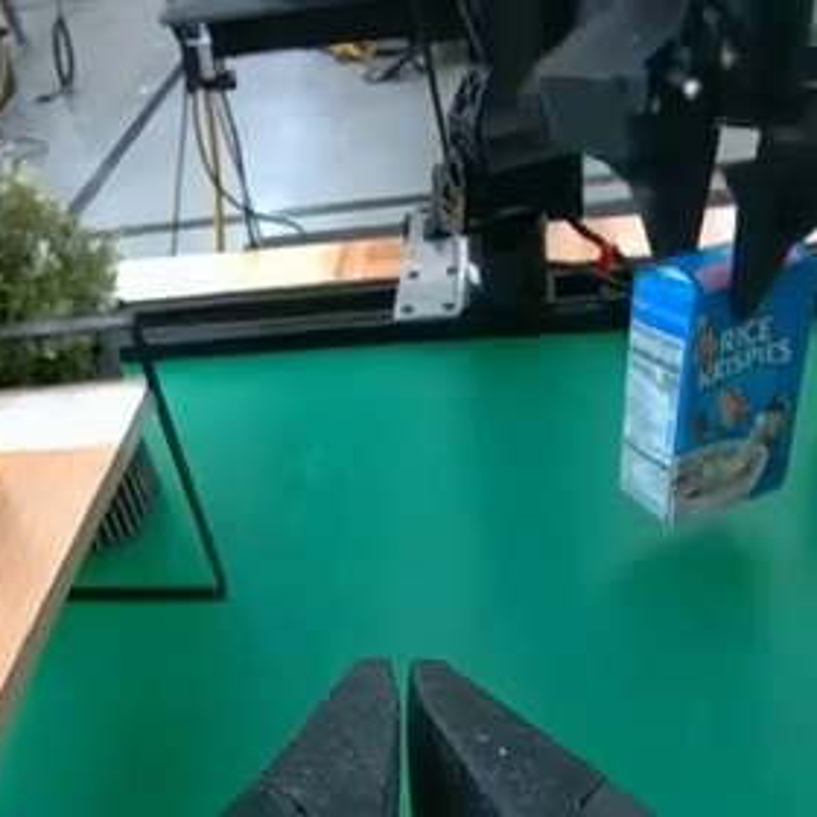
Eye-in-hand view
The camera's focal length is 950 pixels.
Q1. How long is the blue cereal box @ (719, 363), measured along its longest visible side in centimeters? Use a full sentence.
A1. The longest visible dimension of the blue cereal box @ (719, 363) is 13cm.

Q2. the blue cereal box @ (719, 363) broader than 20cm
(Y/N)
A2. N

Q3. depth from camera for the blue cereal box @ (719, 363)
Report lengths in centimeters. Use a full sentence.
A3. The camera is separated from the blue cereal box @ (719, 363) by 42cm.

